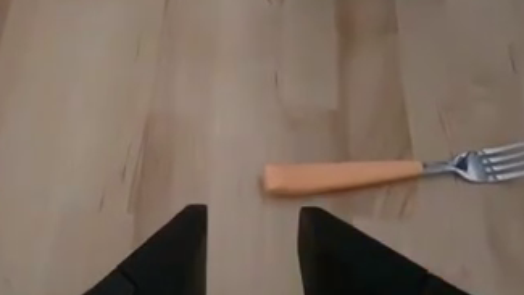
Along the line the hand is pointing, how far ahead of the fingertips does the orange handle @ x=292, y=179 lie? Close to 21.3 centimeters.
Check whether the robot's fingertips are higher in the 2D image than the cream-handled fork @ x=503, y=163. No.
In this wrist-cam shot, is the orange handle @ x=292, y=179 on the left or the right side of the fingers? Right!
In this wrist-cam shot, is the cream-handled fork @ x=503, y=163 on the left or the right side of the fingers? Right, that's it.
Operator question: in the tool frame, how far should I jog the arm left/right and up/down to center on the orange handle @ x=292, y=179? Move the gripper 3.9 centimeters right and 8.1 centimeters down.
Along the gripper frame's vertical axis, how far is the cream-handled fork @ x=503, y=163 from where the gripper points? Move the gripper 8.3 centimeters down.
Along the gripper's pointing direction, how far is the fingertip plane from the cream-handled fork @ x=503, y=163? Around 24.6 centimeters to go.
